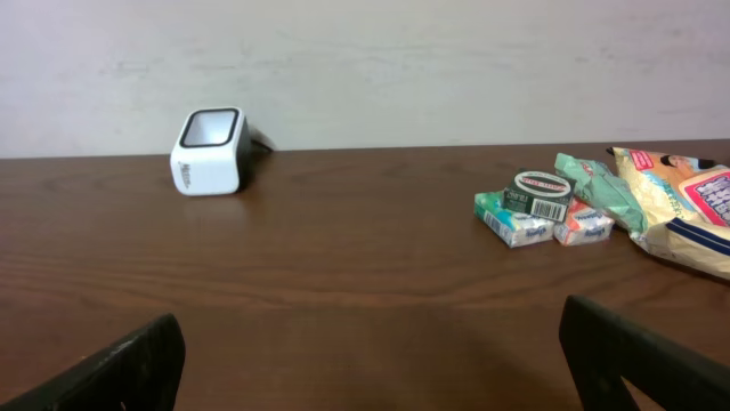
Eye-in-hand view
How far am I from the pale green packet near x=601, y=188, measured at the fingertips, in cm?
It measures 39.9 cm.
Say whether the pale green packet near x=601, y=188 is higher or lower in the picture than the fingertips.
In the picture, the pale green packet near x=601, y=188 appears higher than the fingertips.
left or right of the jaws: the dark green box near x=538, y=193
For the dark green box near x=538, y=193, it's right.
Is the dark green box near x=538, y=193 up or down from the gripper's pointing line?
To aim directly at the dark green box near x=538, y=193, the end effector must shift, in its own frame, down.
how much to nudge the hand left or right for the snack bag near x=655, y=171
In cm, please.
Roughly 31.8 cm right for the snack bag near x=655, y=171.
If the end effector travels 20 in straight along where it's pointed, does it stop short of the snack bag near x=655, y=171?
No.
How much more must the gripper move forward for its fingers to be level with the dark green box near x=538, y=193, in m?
I'd say 0.273 m.
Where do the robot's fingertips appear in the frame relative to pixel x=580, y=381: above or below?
The robot's fingertips appear above pixel x=580, y=381 in the frame.
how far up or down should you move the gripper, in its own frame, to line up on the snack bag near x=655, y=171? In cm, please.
The up/down offset of the snack bag near x=655, y=171 from the tool axis, in the gripper's frame, is 6.3 cm down.
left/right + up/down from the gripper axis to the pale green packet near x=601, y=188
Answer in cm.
In gripper coordinates, pointing the fingers straight at the pale green packet near x=601, y=188 calls for a shift of 25.6 cm right and 7.8 cm down.
